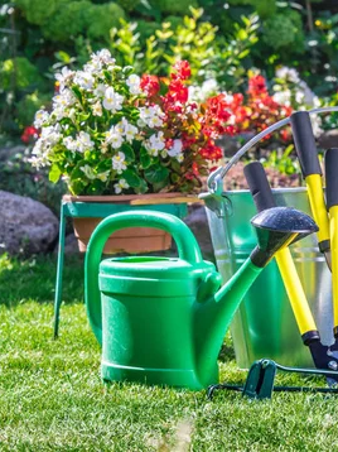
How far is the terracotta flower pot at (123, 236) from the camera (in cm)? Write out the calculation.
Edges: (62, 203), (195, 200)
Physical size ≈ 37.1 cm
Size in the image = √((195 - 62)² + (203 - 200)²) = 133 px
Focal length ≈ 2080 px
Depth = focal length · physical size / size in the image = 2080 · 37.1 / 133 = 580.2 cm
